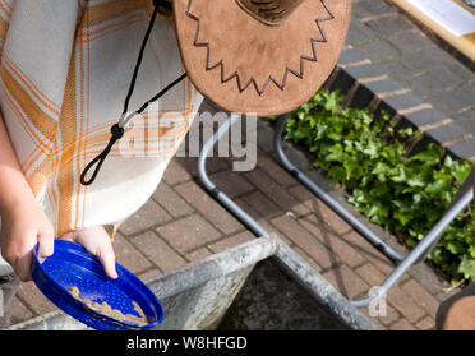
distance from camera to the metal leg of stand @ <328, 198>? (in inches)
96.8 in or so.
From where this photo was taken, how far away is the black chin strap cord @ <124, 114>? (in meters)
I'd estimate 1.375 m.
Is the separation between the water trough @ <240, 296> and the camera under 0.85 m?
nope
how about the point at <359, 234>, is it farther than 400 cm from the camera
nope
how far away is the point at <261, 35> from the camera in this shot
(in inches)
That's 51.4 in.
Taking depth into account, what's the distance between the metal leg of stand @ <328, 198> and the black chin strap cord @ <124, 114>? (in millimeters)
It's about 1172 mm.
